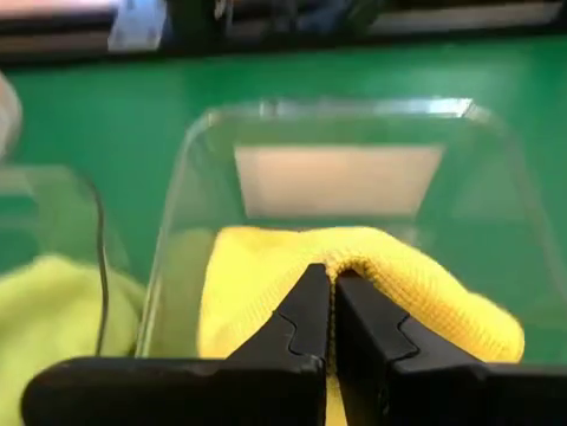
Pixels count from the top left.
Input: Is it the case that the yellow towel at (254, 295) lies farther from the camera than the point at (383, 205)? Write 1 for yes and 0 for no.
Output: 0
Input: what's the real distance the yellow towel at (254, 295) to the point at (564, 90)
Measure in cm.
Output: 34.5cm
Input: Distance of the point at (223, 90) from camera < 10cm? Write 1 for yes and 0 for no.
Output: 0
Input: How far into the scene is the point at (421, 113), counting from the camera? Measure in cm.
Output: 18.2cm
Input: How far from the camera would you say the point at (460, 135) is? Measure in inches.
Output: 7.5in
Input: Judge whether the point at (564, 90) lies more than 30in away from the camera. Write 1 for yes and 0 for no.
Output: 0
